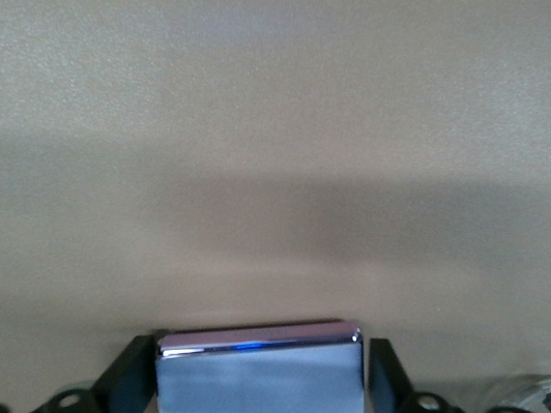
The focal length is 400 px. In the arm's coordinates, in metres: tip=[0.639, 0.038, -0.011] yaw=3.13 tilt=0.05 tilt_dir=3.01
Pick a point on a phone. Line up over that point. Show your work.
Phone: at (280, 389)
Going straight down, the gripper lands at: (266, 351)
Offset right in the picture ≈ 0.005 m
Offset up in the picture ≈ -0.004 m
Picture right, in the arm's axes = (cos(yaw), sin(yaw)) = (cos(3.13), sin(3.13)) = (-1.000, 0.012)
Picture up, in the arm's axes = (-sin(yaw), cos(yaw)) = (-0.012, -1.000)
Move = offset right × picture right + offset up × picture up = 0.005 × (-1.000, 0.012) + (-0.004) × (-0.012, -1.000) = (-0.005, 0.004) m
Goal = tip + move = (0.639, 0.038) + (-0.005, 0.004) = (0.634, 0.042) m
Length of the move = √((-0.005)² + 0.004²) = 0.006 m
Already lined up (within 0.02 m)? 0.006 < 0.02, so yes
